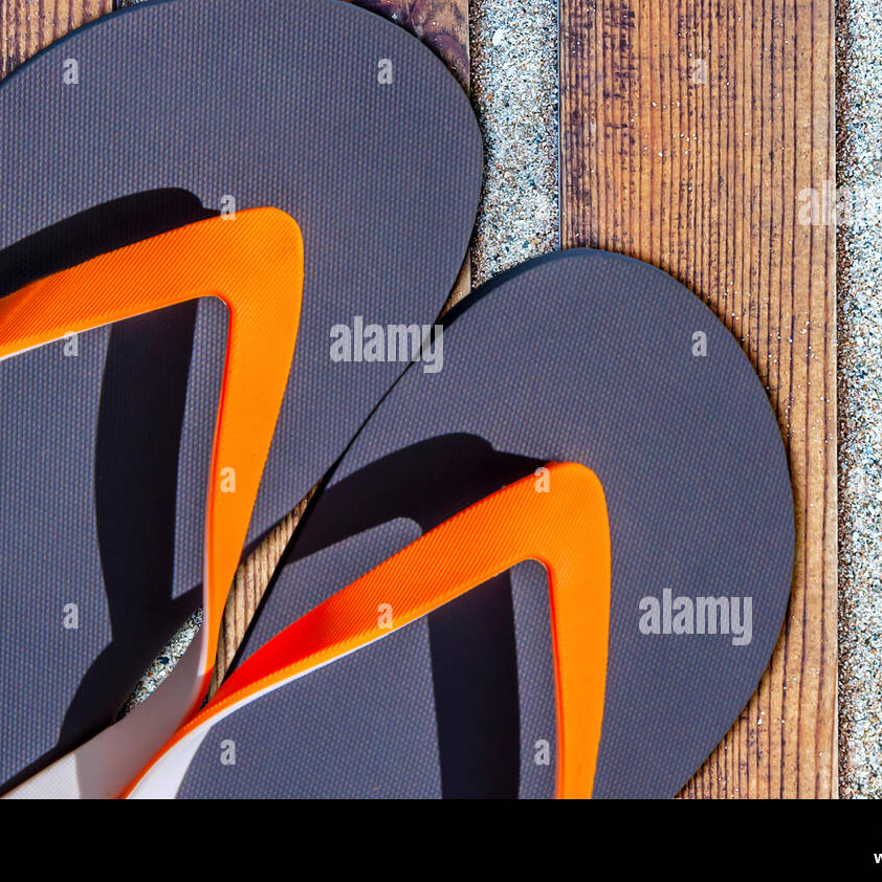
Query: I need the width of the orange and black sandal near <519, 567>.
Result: 102 millimetres
